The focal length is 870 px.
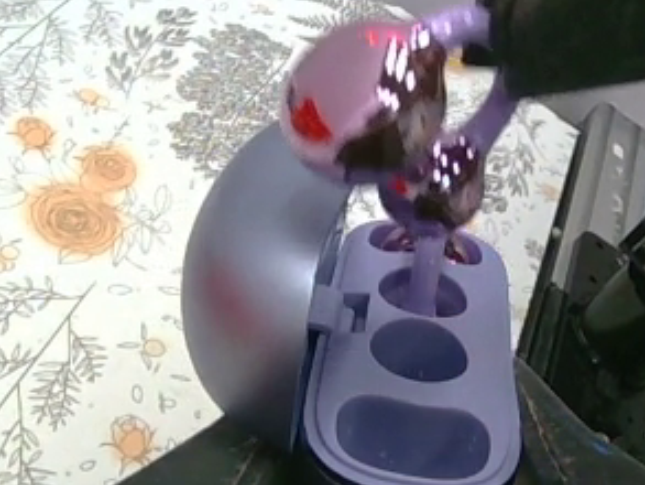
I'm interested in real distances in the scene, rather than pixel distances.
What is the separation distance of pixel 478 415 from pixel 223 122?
1.408 feet

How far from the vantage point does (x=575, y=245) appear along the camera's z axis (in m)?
0.59

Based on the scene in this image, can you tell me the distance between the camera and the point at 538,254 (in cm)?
56.7

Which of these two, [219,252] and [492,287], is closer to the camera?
[219,252]

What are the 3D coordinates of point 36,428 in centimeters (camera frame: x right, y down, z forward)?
(-11.2, 7.4, 35.1)

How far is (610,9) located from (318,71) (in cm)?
3.1

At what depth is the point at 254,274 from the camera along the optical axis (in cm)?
9.2

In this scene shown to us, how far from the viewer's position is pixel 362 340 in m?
0.11

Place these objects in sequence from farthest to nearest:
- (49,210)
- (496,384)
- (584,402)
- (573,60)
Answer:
(584,402) → (49,210) → (496,384) → (573,60)

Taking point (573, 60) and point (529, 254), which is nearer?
point (573, 60)

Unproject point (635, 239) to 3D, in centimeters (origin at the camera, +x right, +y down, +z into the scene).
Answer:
(17.3, -0.2, 46.2)

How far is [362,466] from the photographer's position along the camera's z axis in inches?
3.81

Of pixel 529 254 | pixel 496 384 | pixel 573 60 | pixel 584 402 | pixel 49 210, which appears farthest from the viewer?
pixel 529 254

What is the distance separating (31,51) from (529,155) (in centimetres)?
35.4

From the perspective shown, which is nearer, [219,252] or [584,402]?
[219,252]

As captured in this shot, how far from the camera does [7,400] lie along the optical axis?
35.4 centimetres

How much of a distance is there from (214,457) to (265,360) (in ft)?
0.04

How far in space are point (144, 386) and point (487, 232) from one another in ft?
0.87

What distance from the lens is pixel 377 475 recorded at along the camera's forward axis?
0.10 meters

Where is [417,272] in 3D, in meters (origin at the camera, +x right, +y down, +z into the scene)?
(0.014, 0.004, 0.124)

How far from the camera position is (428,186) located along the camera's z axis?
95 mm

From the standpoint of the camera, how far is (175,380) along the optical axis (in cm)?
39.2

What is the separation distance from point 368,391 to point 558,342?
429mm
